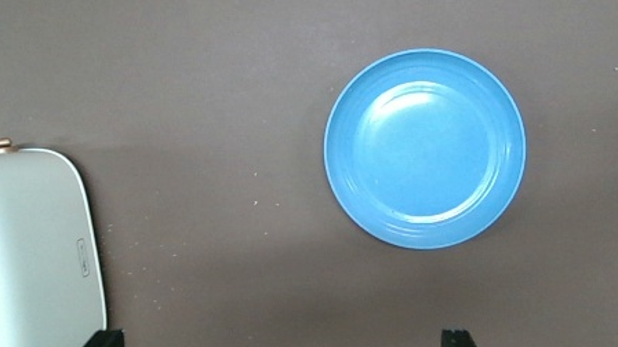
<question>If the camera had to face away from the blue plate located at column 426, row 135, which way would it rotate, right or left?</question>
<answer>left</answer>
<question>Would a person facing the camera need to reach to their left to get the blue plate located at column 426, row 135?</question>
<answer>yes</answer>
